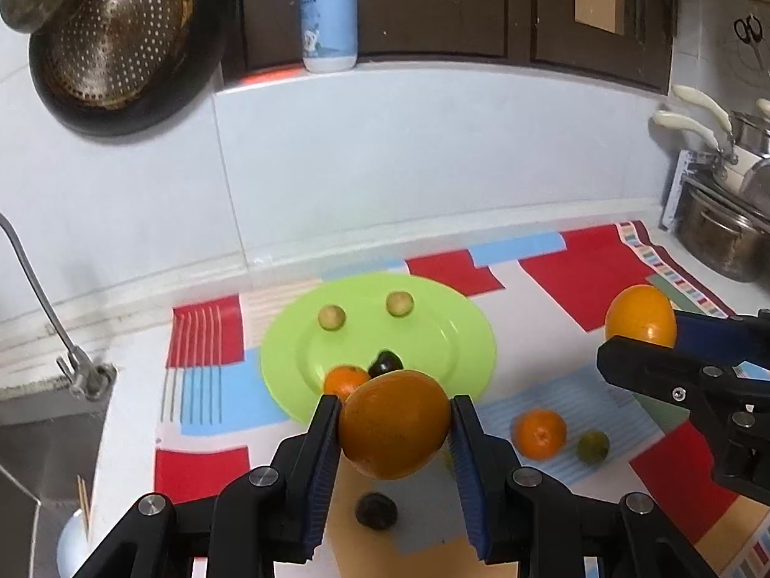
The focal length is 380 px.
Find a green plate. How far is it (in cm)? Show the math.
Location: (445, 339)
Edges: (260, 359), (490, 326)
Apparent size = √((490 − 260)² + (359 − 326)²) = 232 px
True size ≈ 22.1 cm
Depth = focal length × true size / apparent size = 380 × 22.1 / 232 = 36.2 cm
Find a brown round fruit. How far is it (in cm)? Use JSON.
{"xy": [393, 424], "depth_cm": 10.0}
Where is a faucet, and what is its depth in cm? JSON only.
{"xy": [89, 381], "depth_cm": 32.5}
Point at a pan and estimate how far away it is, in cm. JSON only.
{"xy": [145, 41], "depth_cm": 21.2}
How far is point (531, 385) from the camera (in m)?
0.328
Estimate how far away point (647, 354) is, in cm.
10.9
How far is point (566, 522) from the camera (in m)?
0.062
